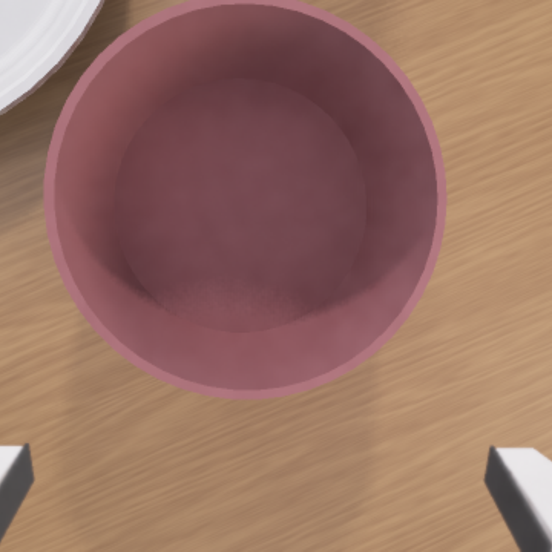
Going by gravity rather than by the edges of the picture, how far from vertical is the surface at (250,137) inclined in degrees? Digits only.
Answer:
90
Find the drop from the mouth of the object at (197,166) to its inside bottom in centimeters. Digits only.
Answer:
6.1
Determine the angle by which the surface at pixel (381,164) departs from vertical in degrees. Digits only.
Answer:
11
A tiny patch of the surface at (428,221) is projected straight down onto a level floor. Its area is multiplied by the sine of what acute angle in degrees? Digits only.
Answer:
1
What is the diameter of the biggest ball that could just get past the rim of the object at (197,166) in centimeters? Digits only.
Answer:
11.8
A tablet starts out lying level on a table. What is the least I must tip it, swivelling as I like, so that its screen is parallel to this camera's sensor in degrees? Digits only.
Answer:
8
